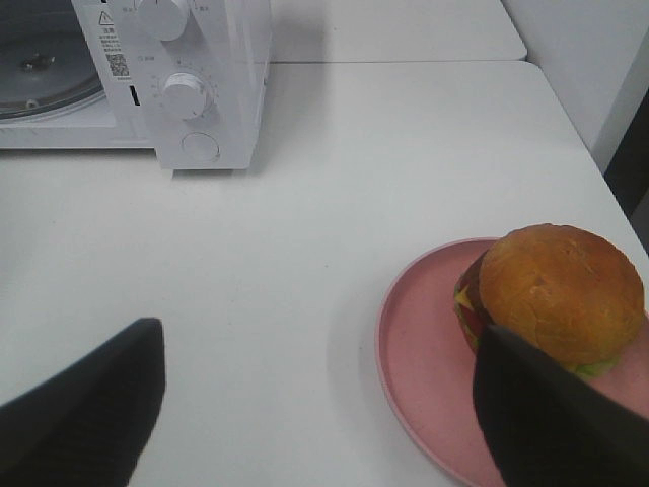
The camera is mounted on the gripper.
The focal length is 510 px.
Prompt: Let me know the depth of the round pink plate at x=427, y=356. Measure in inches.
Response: 15 in

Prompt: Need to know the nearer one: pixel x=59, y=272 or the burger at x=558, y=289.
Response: the burger at x=558, y=289

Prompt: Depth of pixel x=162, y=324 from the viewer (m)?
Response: 0.41 m

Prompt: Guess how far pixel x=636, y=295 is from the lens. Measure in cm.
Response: 30 cm

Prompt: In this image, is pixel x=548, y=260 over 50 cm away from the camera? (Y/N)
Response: N

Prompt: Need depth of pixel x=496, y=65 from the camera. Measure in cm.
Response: 69 cm

